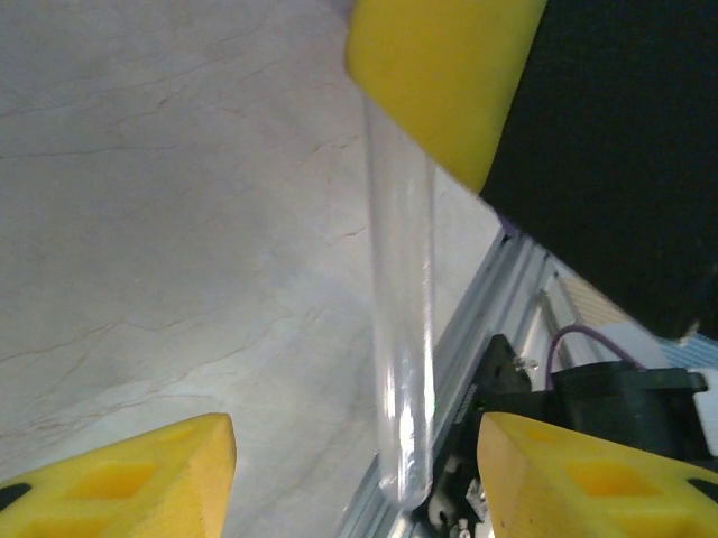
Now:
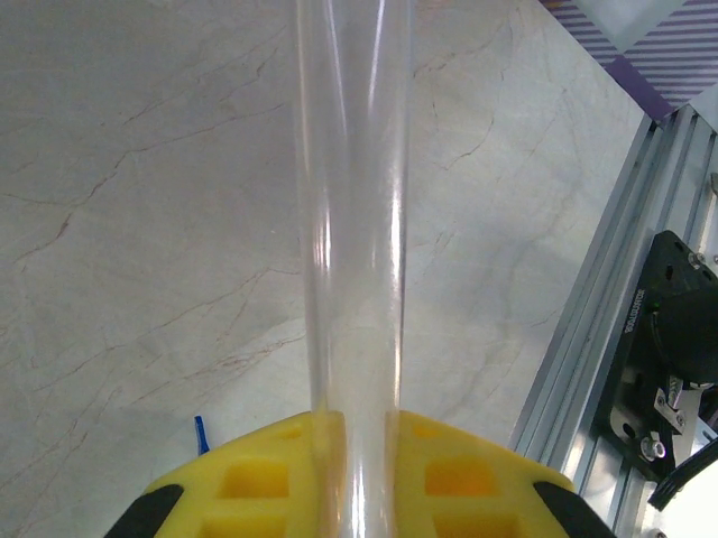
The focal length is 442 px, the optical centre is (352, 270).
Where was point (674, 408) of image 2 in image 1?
[482, 499]
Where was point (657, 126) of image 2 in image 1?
[509, 238]
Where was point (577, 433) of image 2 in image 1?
[399, 518]
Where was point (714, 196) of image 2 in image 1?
[539, 309]
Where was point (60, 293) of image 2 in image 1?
out of view
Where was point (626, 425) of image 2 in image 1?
[441, 512]
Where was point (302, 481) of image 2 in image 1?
on the gripper
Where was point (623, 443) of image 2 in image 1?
[435, 530]
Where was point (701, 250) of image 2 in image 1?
[523, 355]
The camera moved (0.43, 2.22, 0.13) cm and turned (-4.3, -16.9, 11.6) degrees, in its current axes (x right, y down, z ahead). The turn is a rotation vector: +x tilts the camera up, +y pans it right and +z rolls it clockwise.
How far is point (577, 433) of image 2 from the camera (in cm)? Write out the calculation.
Match in image 1: (399, 518)
Lens distortion: small
Without the rotation = (399, 518) rotated by (4.3, 16.9, -11.6) degrees = (584, 468)
Parallax in y = 468 - 433 = 35 px
Pixels from centre = 468 - 270 = 198 px
Depth = (focal length * move down - pixels from centre * move ahead) / parallax = (442 * 2.22 - 198 * 0.13) / 35 = (981.24 - 25.74) / 35 = 955.5 / 35 = 27.3 cm
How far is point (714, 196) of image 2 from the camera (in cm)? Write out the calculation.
Match in image 1: (539, 309)
Lens distortion: small
Without the rotation = (539, 309) rotated by (4.3, 16.9, -11.6) degrees = (721, 219)
Parallax in y = 219 - 196 = 23 px
Pixels from centre = 219 - 270 = -51 px
Depth = (focal length * move down - pixels from centre * move ahead) / parallax = (442 * 2.22 - (-51) * 0.13) / 23 = (981.24 - (-6.63)) / 23 = 987.87 / 23 = 43.0 cm
